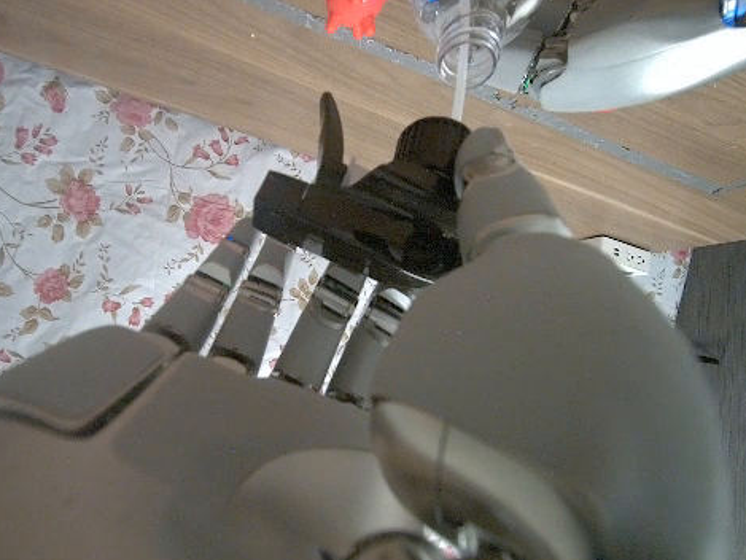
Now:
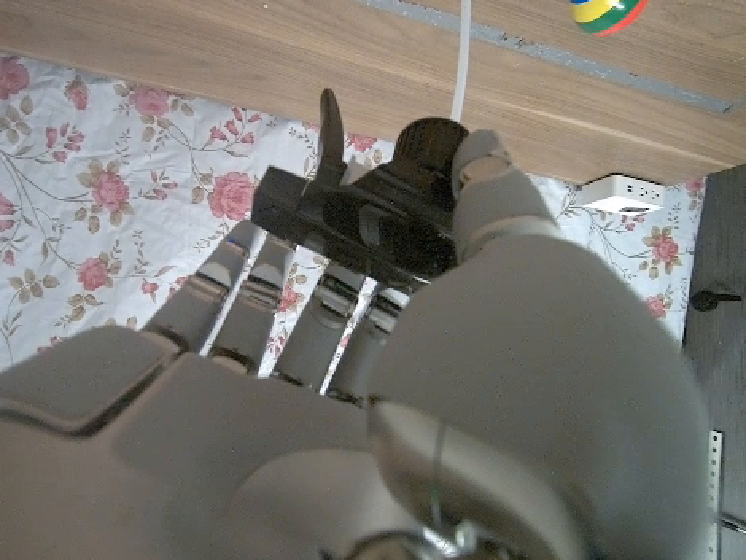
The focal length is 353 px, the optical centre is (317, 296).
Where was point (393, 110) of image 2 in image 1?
[381, 149]
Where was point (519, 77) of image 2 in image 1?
[511, 135]
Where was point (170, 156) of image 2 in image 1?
[148, 170]
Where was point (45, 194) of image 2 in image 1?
[8, 197]
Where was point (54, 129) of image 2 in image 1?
[26, 129]
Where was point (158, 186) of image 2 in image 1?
[132, 200]
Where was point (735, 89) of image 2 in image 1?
[725, 175]
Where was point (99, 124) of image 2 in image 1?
[75, 129]
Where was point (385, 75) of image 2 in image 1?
[376, 117]
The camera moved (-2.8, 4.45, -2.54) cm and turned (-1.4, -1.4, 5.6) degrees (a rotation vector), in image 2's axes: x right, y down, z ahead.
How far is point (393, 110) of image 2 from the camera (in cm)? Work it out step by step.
In image 1: (381, 149)
Lens distortion: small, but non-square pixels can throw off triangulation
Depth ≈ 58.5 cm
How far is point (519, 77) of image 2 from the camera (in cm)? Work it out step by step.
In image 1: (511, 135)
Lens distortion: small, but non-square pixels can throw off triangulation
Depth ≈ 48.6 cm
